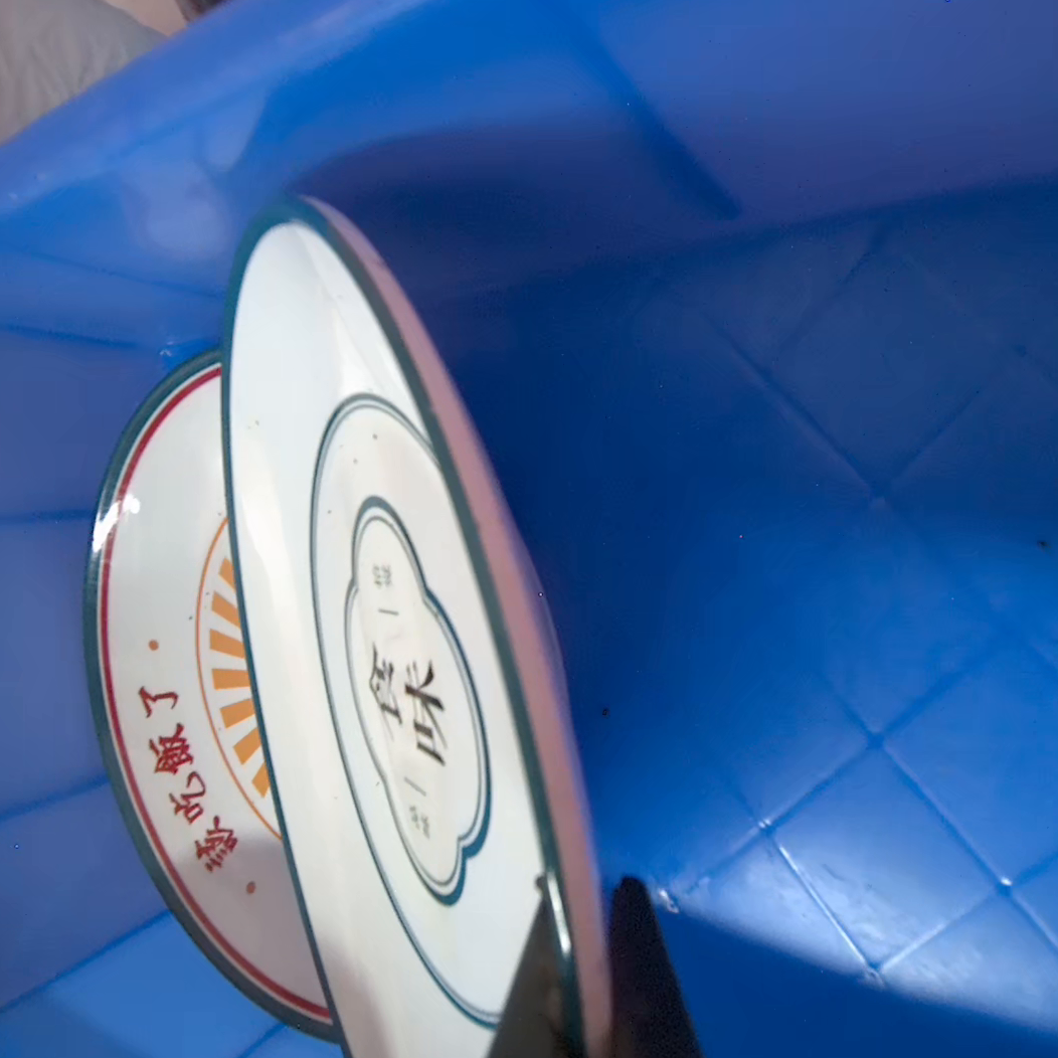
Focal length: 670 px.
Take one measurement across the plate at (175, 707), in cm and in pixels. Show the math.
True size: about 18.1 cm
Edges: (136, 413), (232, 980)
Apparent size = sqrt((232 - 136)^2 + (980 - 413)^2) = 575 px
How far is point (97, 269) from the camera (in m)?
0.176
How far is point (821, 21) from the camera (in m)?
0.088
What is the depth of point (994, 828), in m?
0.140
